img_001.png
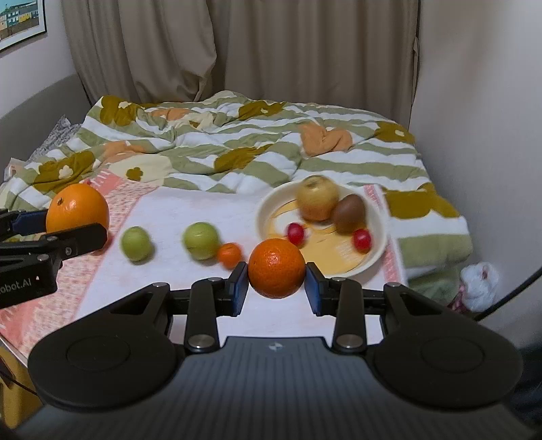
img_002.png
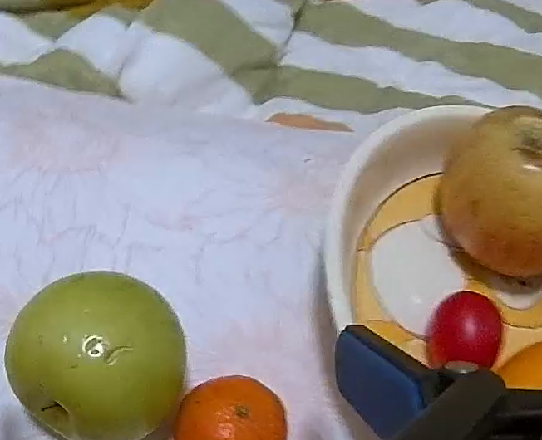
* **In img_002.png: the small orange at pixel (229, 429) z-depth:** 17.9cm
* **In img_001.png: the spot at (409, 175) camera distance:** 78.5cm
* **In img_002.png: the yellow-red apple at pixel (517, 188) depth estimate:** 23.5cm
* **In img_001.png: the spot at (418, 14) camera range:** 86.3cm
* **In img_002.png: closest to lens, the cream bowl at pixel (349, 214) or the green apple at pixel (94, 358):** The green apple
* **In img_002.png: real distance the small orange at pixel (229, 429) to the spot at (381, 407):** 7.3cm
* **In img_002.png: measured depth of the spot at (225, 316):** 23.1cm
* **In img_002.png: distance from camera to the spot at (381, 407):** 11.9cm
